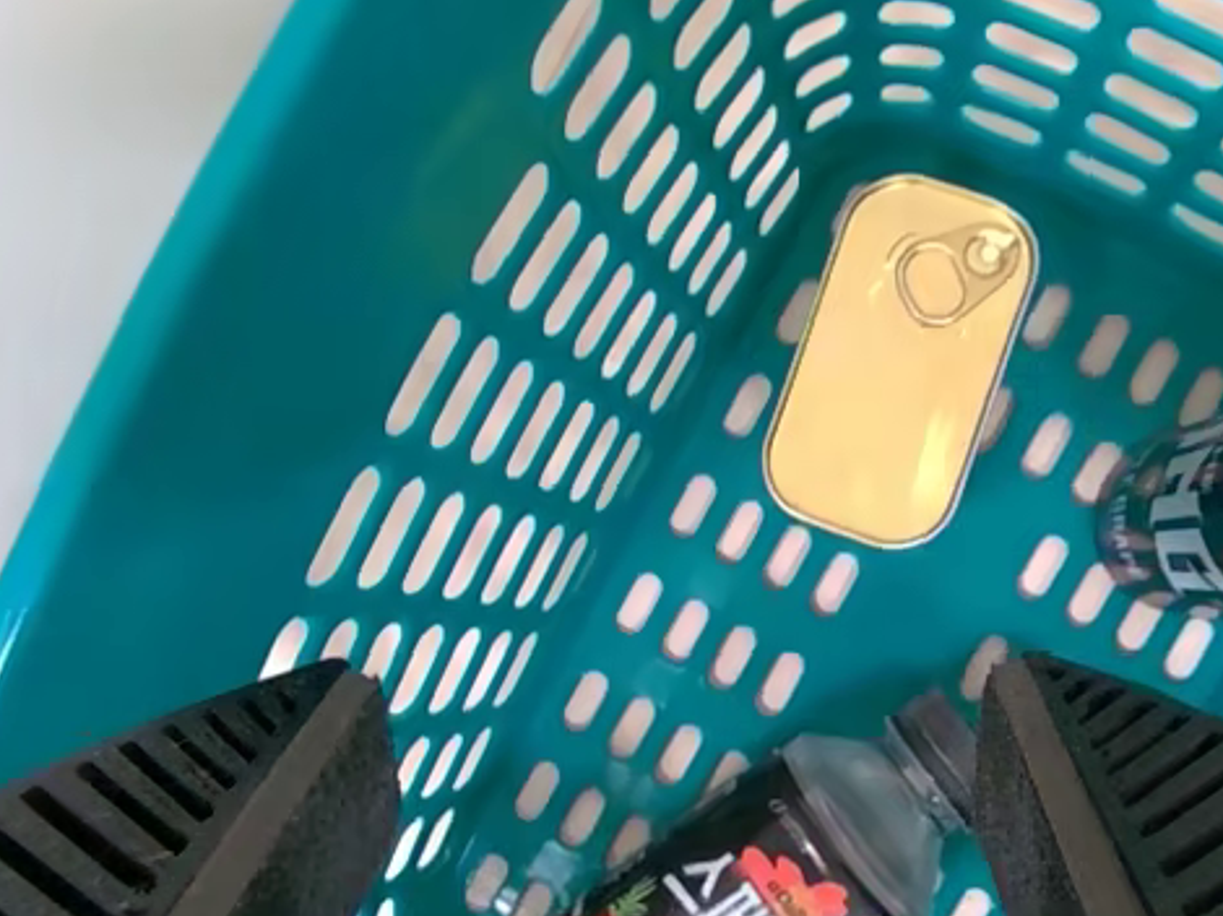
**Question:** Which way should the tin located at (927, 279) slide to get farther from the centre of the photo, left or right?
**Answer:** right

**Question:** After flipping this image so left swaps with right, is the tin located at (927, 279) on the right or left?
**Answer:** left

